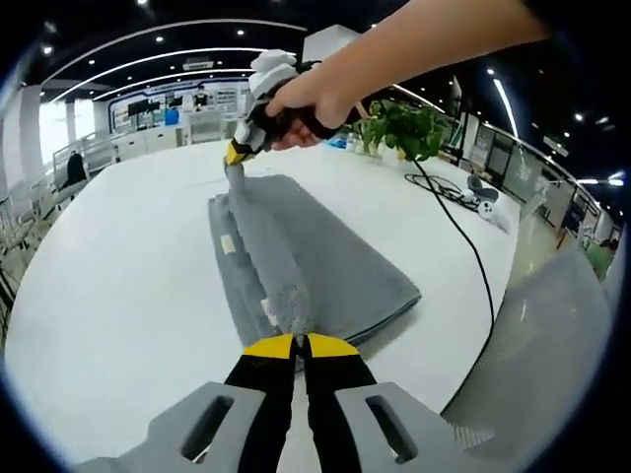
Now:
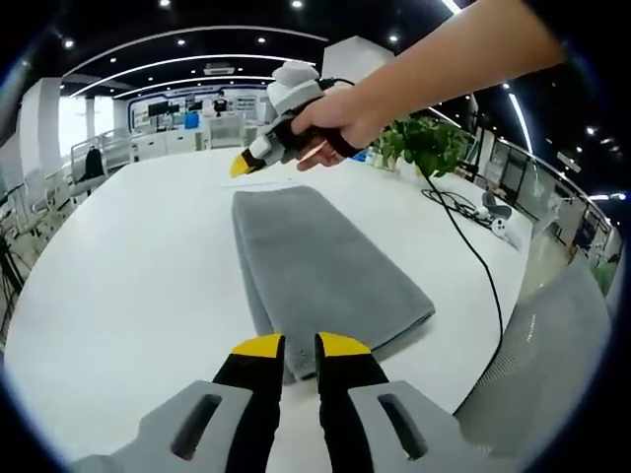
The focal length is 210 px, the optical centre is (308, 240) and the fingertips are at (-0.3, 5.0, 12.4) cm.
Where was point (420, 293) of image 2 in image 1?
[405, 279]
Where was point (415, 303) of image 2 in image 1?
[401, 289]
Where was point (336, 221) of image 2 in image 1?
[315, 210]
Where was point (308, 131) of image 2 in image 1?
[282, 114]
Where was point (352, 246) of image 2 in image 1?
[333, 236]
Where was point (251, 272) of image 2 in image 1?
[230, 269]
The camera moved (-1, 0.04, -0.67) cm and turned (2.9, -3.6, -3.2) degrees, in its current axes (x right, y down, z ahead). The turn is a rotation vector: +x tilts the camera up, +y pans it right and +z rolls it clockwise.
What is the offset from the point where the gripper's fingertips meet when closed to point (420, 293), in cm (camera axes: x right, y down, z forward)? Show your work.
Match in image 1: (405, 279)
Lens distortion: too large to triangulate
Depth ≈ 21.3 cm
Right of the camera ≈ 13.0 cm
Down from the camera ≈ 6.1 cm
From the fingertips = (right, down, depth) - fingertips = (13.0, 6.1, 21.3) - (-0.3, 5.0, 12.4) = (13.3, 1.1, 8.9) cm
Would the fingertips close on that exact spot? no
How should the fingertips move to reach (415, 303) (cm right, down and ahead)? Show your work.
Match in image 1: (401, 289)
Lens distortion: too large to triangulate
Depth ≈ 20.0 cm
Right of the camera ≈ 11.7 cm
Down from the camera ≈ 6.8 cm
From the fingertips = (right, down, depth) - fingertips = (11.7, 6.8, 20.0) - (-0.3, 5.0, 12.4) = (12.0, 1.8, 7.6) cm
Would the fingertips close on that exact spot? no
